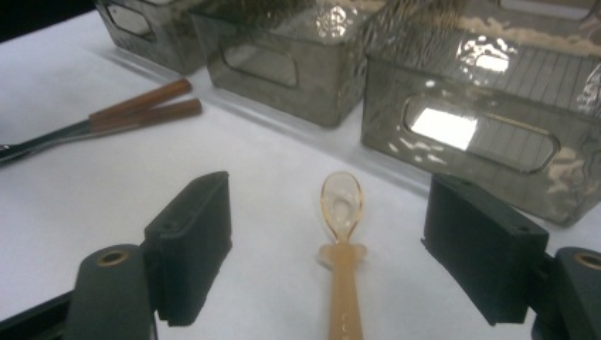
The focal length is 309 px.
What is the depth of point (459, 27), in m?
0.377
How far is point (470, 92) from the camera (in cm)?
17.1
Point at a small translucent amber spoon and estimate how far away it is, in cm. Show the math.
Pixel: (341, 248)
Opposite edges: (319, 255), (364, 255)
Apparent size = 364 - 319 = 45 px
True size: about 2.7 cm
Distance = focal length * true size / apparent size = 309 * 2.7 / 45 = 18.5 cm
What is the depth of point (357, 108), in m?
0.285
